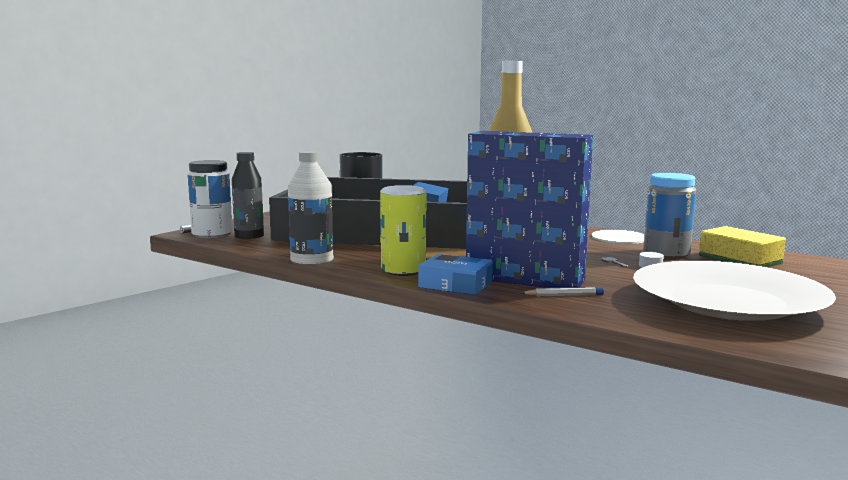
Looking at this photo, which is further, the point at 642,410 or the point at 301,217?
the point at 642,410

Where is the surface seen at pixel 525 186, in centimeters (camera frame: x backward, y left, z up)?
(-97.6, -13.5, 7.1)

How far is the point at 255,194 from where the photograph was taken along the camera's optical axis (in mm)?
1264

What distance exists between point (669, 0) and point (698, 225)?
1.327m

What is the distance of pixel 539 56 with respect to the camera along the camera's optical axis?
4.937 metres

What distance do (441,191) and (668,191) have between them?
36.7 centimetres

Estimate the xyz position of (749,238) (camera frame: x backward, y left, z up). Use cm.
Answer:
(-111.2, -49.5, 0.2)

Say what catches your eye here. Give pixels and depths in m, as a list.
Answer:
- box [455,274]: 0.965 m
- sponge [742,246]: 1.106 m

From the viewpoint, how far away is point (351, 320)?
3.307 meters

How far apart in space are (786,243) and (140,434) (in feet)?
11.199

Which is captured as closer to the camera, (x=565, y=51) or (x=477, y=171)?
(x=477, y=171)

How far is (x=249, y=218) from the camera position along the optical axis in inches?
49.88

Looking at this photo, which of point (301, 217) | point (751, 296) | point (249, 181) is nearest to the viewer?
point (751, 296)

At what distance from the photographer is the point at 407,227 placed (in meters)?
1.029

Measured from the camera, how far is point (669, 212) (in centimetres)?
113.0

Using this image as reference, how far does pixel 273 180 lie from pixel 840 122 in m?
3.030

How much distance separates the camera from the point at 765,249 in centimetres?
109.0

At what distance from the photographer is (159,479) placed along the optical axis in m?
2.016
